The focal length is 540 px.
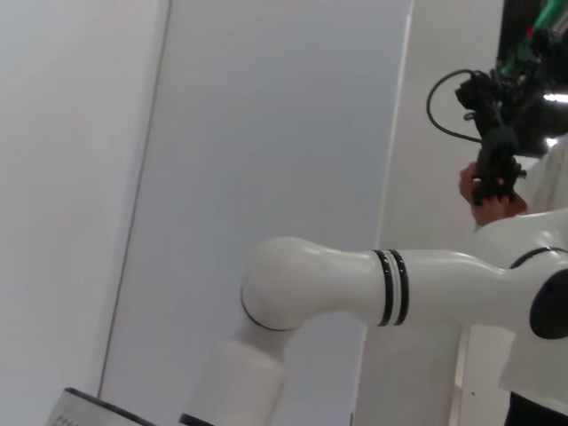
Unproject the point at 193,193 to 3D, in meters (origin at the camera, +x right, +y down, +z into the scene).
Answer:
(-0.132, -0.033, 0.835)

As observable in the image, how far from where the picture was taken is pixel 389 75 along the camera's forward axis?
82.2 centimetres

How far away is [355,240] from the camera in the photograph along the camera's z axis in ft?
2.65

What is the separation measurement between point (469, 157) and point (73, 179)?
1.52 meters

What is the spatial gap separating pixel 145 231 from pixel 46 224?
0.721ft

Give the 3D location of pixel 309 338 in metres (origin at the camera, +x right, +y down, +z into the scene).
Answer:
(0.046, 0.184, 0.807)

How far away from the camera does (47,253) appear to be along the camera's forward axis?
63.8 centimetres

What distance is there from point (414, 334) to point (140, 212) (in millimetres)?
1237

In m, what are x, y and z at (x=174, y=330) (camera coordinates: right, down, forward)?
(-0.158, 0.176, 0.826)

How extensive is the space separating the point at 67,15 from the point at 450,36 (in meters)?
1.56

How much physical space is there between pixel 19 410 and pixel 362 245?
1.632ft

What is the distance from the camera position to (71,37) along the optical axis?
621 millimetres

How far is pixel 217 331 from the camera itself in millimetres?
819

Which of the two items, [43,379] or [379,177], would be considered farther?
[379,177]

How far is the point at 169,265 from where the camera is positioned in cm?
83.1

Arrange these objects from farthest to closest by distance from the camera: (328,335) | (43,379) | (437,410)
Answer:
1. (437,410)
2. (328,335)
3. (43,379)

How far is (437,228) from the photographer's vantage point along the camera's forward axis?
1879mm

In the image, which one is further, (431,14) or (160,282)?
(431,14)

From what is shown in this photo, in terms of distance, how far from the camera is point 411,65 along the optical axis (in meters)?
1.88

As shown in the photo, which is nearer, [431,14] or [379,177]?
[379,177]

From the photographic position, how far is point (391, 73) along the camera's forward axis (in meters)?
0.82

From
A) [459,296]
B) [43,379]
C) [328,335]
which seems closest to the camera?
[459,296]

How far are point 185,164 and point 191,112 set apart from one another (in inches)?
3.26
